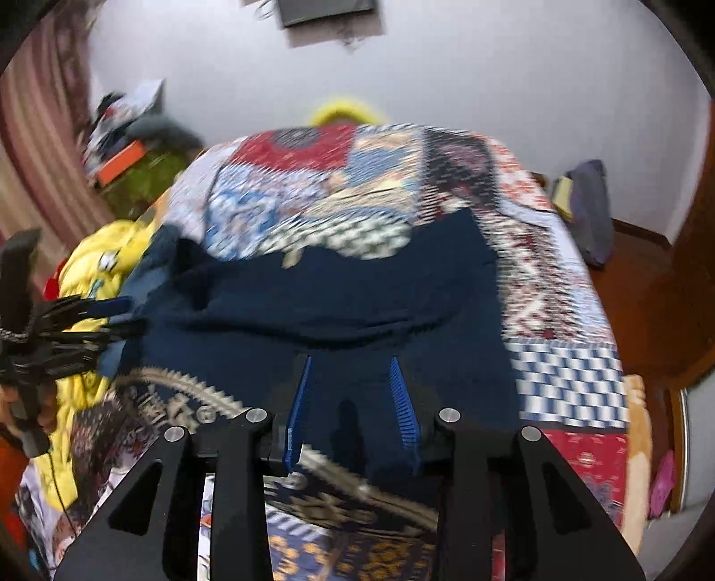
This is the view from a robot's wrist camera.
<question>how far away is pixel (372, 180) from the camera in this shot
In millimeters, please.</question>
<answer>~395 millimeters</answer>
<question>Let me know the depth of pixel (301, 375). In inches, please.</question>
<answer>~3.9 inches</answer>
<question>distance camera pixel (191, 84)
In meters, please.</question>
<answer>~0.981 meters</answer>
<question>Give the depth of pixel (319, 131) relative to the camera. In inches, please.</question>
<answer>~20.9 inches</answer>
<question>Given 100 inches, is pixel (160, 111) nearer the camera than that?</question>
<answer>Yep</answer>
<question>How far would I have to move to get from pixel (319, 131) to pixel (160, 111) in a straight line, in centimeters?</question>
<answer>~141.9 centimeters</answer>
